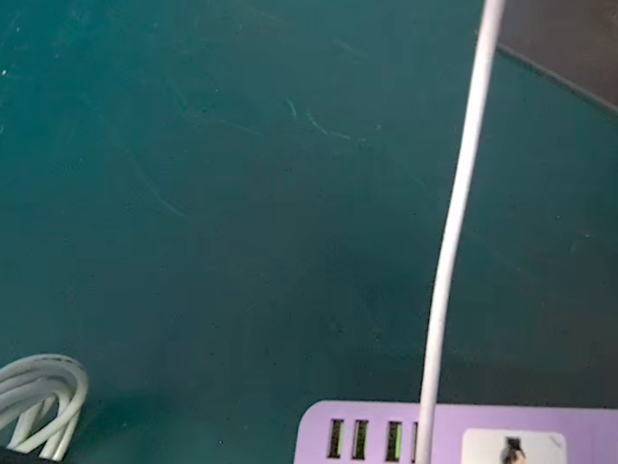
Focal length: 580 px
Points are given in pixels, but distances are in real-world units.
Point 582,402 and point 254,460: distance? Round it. The actual distance between point 582,402 and point 254,460 is close to 14 centimetres.
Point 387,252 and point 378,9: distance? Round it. The actual distance between point 387,252 and point 378,9 is close to 15 centimetres.
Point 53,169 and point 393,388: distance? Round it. The actual distance between point 53,169 and point 393,388 is close to 27 centimetres.
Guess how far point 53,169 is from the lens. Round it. The camera depth at point 53,169 is 40 centimetres.
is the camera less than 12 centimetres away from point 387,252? No.
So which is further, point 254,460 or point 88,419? Of point 254,460 and point 88,419, the one with the larger depth is point 88,419.
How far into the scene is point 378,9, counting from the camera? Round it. The distance from the camera to point 378,9 comes out to 34 centimetres.
